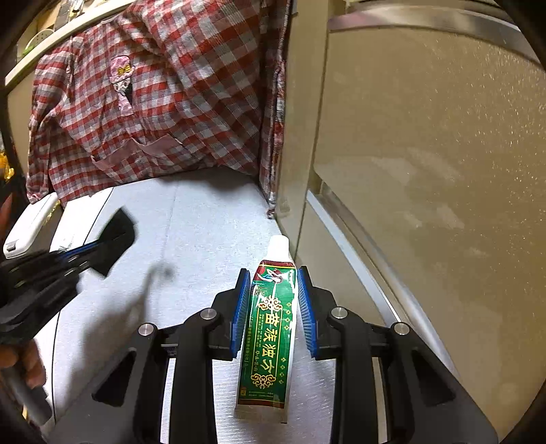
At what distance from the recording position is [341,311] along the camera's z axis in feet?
0.25

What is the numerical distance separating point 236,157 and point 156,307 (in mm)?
274

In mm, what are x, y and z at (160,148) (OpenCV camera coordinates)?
(-227, -152, 362)

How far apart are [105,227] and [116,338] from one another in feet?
0.47

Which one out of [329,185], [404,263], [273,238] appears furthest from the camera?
[329,185]

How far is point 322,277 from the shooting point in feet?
0.70

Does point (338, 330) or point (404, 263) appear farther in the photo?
point (404, 263)

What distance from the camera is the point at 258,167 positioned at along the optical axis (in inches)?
15.73

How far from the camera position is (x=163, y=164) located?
1.366ft

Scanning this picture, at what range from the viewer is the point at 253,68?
22.6 centimetres

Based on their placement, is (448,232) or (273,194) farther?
(273,194)

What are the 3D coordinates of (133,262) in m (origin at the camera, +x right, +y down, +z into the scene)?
(-0.217, 0.060, 0.271)

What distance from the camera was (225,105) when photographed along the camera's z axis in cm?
26.1

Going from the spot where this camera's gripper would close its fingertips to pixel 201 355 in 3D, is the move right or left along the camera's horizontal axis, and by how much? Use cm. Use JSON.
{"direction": "left", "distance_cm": 2.4}

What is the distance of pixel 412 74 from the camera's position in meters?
0.07

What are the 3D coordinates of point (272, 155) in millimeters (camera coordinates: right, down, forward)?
(0, -100, 296)

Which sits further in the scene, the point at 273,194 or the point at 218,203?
the point at 218,203

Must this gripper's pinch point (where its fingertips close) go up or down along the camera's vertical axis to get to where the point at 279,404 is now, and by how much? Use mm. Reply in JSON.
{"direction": "down", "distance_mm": 47}

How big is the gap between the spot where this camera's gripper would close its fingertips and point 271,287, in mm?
18

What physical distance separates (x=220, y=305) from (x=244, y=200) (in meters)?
0.32

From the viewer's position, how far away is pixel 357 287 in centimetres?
15.3

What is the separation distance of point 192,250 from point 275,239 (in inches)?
8.09

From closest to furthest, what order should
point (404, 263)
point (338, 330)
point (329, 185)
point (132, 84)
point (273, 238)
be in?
point (338, 330) → point (404, 263) → point (273, 238) → point (329, 185) → point (132, 84)

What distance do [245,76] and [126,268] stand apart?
32.8 centimetres

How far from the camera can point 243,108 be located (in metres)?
0.28

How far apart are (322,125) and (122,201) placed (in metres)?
0.44

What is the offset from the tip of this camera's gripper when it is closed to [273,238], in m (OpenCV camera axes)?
(-0.001, -0.027, 0.008)
